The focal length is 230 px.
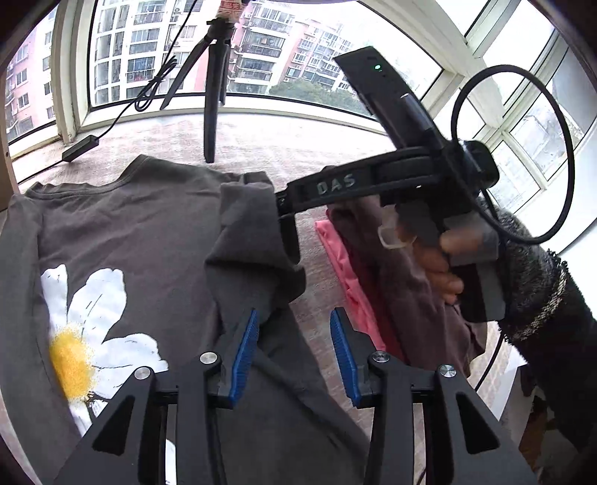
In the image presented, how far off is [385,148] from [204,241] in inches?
20.30

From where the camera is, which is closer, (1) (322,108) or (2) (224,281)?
(2) (224,281)

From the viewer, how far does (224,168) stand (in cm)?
27.4

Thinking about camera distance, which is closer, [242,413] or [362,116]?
[242,413]

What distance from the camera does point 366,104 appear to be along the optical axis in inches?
4.64

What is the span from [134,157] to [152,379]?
0.952 feet

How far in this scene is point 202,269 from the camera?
0.197 m

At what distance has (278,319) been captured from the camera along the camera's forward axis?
198 millimetres

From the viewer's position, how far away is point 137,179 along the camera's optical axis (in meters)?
0.215

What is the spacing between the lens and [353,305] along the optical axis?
0.224 meters

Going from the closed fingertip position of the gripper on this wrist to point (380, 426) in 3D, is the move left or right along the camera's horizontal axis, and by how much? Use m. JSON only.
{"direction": "right", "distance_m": 0.026}

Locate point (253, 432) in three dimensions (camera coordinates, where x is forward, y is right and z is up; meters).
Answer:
(0.138, -0.032, -0.140)

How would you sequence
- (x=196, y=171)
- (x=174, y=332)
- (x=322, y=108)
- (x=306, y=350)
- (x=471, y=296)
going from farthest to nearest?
(x=322, y=108) → (x=196, y=171) → (x=306, y=350) → (x=174, y=332) → (x=471, y=296)

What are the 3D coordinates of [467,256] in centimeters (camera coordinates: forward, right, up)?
(12.6, 11.9, -0.2)

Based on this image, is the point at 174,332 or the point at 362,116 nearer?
the point at 174,332

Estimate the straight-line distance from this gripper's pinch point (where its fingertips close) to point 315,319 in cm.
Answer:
8.9

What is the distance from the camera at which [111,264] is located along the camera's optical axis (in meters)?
0.163

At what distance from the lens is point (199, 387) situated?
6.3 centimetres

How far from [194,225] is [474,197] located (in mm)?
238

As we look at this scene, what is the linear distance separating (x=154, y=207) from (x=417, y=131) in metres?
0.245

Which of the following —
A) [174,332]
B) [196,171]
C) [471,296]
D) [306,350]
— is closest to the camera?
[471,296]

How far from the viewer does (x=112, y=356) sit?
12.6cm

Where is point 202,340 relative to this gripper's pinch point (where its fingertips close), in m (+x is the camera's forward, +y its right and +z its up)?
(0.035, -0.074, -0.035)

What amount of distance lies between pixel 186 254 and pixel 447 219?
21.7 centimetres

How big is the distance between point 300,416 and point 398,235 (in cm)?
16.5

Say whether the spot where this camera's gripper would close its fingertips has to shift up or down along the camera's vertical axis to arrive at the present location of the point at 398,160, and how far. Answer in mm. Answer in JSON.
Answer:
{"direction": "up", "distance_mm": 87}

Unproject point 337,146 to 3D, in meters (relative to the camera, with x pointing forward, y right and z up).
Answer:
(0.415, 0.085, 0.212)
